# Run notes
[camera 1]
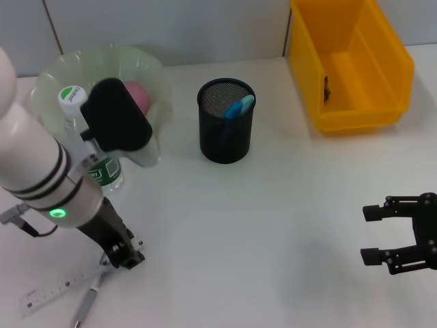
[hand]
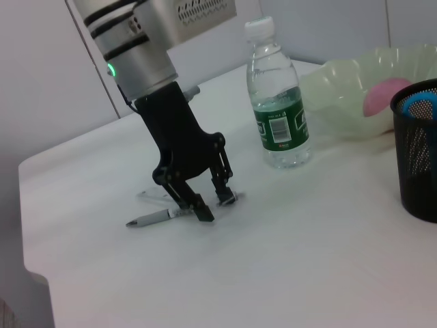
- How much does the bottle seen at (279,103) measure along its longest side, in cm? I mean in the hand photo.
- About 17.9 cm.
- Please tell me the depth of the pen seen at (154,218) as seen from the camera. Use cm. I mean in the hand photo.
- About 49.3 cm.
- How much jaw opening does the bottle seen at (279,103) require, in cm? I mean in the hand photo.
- About 5.8 cm.
